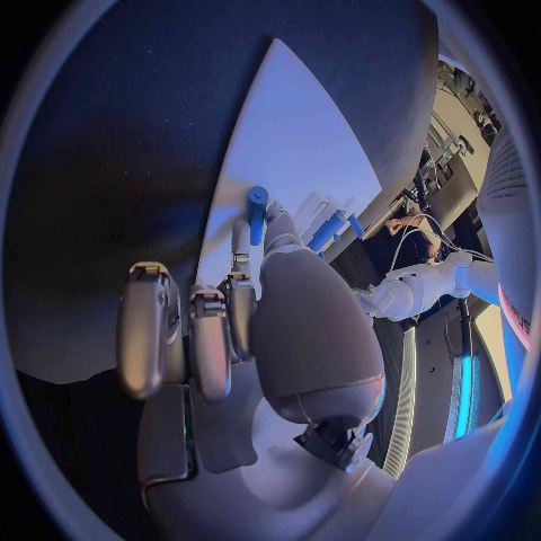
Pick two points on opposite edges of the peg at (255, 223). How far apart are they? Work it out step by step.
Physical span ≈ 4.7 cm
Opposite edges: (254, 245), (258, 186)
Span in pixels = √((258 - 254)² + (245 - 186)²) = 59 px
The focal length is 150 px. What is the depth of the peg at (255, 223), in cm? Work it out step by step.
Distance = focal length · physical span / span in pixels = 150 · 4.7 / 59 = 11.9 cm
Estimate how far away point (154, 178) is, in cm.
6.2
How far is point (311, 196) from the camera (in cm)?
15.5
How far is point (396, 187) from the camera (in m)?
0.377
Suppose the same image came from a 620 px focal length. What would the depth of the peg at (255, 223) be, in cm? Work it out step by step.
Distance = focal length · physical span / span in pixels = 620 · 4.7 / 59 = 49.4 cm
